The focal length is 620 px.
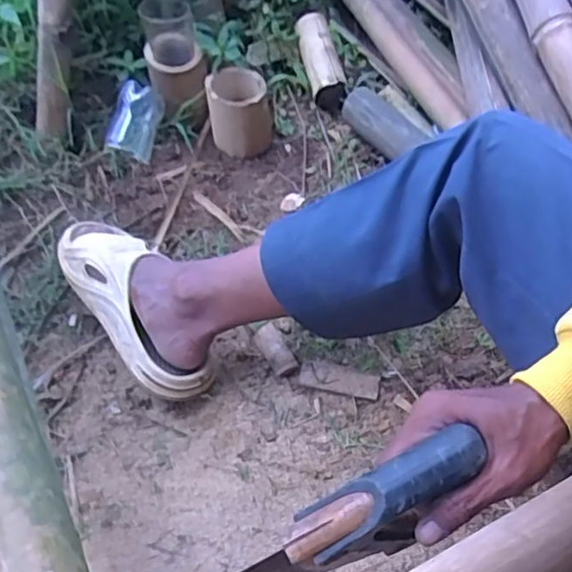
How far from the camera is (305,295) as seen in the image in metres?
0.64

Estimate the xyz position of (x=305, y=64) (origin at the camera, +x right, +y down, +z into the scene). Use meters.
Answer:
(0.038, -0.324, 1.029)

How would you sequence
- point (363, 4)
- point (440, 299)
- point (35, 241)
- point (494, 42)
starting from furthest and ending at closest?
1. point (363, 4)
2. point (35, 241)
3. point (494, 42)
4. point (440, 299)

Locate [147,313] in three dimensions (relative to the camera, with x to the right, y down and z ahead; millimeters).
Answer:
(-145, 36, 719)

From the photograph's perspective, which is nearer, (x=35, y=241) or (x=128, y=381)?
(x=128, y=381)

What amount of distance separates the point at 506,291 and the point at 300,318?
0.23 metres

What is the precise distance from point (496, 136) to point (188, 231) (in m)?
0.49

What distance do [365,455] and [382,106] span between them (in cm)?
53.7

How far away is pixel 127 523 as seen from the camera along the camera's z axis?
65.6cm

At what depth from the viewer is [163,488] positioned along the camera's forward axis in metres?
0.68

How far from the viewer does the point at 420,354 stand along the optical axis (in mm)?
766

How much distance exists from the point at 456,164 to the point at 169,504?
44.8cm

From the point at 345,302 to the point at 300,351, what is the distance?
0.527 feet

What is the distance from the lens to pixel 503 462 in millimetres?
323

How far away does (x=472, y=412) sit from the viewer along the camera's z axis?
1.124 ft

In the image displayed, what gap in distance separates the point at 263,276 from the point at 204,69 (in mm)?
427

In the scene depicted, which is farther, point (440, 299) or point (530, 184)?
point (440, 299)

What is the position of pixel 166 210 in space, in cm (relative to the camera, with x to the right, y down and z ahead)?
(-15.6, -9.4, 93.6)

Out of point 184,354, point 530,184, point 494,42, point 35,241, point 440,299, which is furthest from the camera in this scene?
point 35,241

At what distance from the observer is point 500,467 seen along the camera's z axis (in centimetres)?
32.2

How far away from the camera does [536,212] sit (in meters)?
0.50

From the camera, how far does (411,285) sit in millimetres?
592
